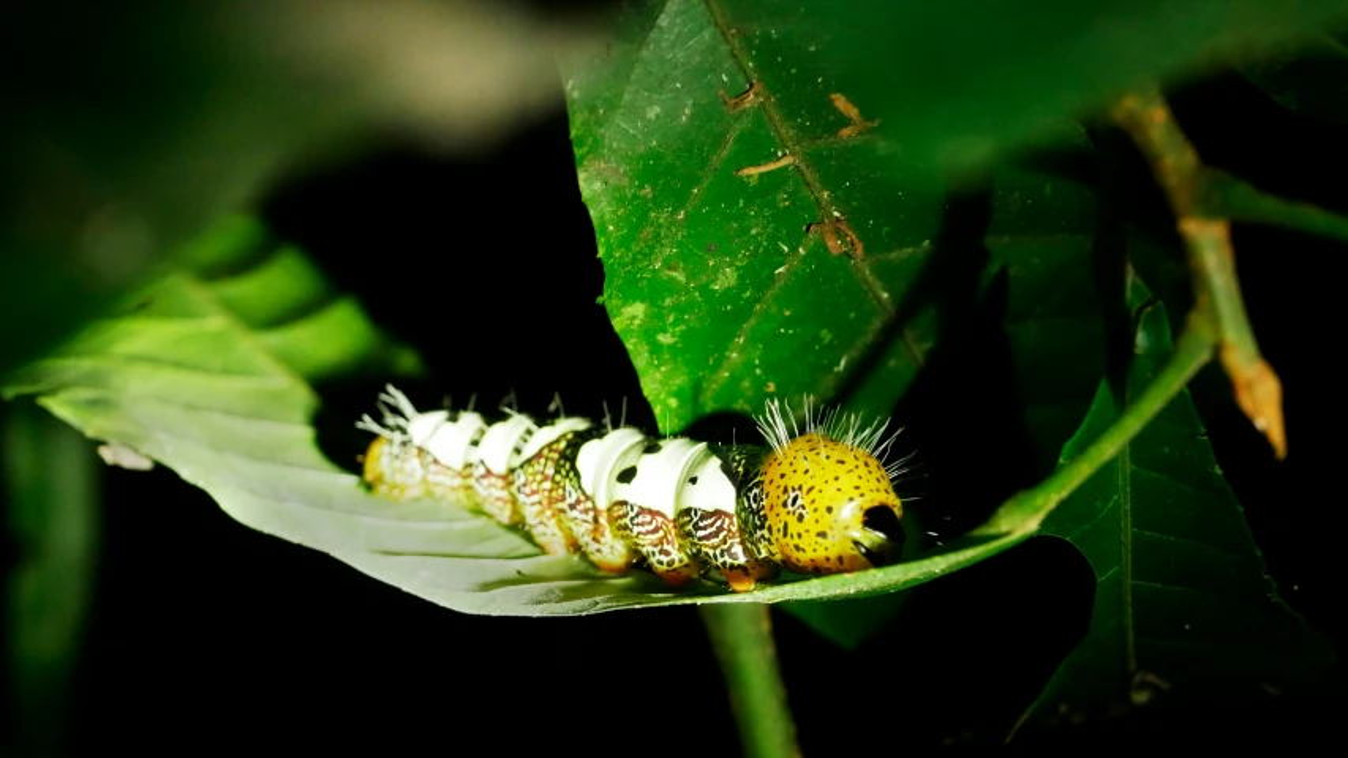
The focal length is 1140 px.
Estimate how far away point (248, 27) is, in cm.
7.5
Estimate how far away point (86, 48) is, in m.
0.07
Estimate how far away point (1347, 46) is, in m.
0.13
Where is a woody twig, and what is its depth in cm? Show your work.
Pixel: (1208, 258)
Edge pixels: (1144, 90), (1283, 454)
Apparent span = sqrt((1283 - 1144)**2 + (454 - 90)**2) = 390 px
Actual span ~ 3.7 cm
Distance from the camera = focal length * actual span / apparent span = 1140 * 3.7 / 390 = 10.8 cm
